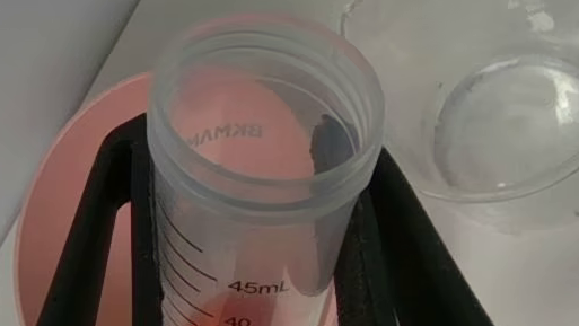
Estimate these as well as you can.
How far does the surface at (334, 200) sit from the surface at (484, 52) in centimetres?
23.8
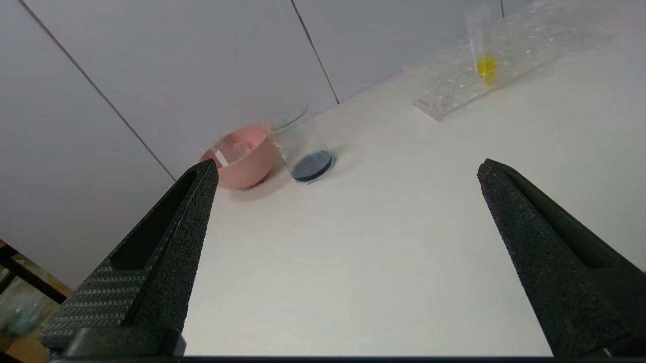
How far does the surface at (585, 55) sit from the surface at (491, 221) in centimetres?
32.9
